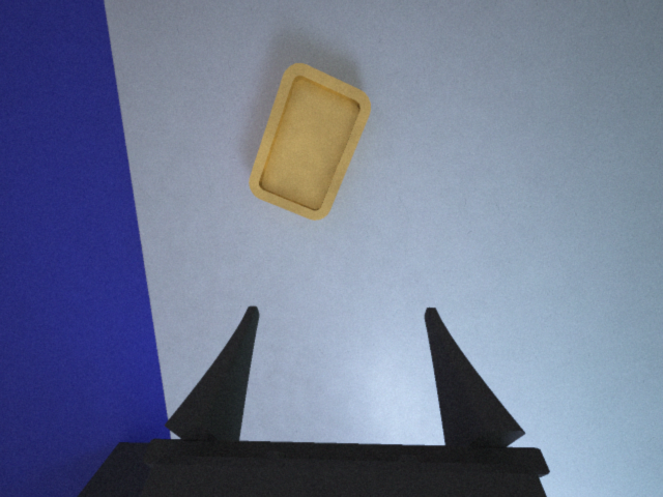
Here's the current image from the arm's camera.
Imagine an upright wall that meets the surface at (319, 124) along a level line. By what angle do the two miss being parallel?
about 90 deg
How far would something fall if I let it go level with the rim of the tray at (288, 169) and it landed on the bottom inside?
about 0.4 inches
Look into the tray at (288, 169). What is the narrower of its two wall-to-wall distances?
about 2.1 inches
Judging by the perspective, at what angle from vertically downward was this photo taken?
about 15 deg
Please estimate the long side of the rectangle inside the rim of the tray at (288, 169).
about 3.5 inches
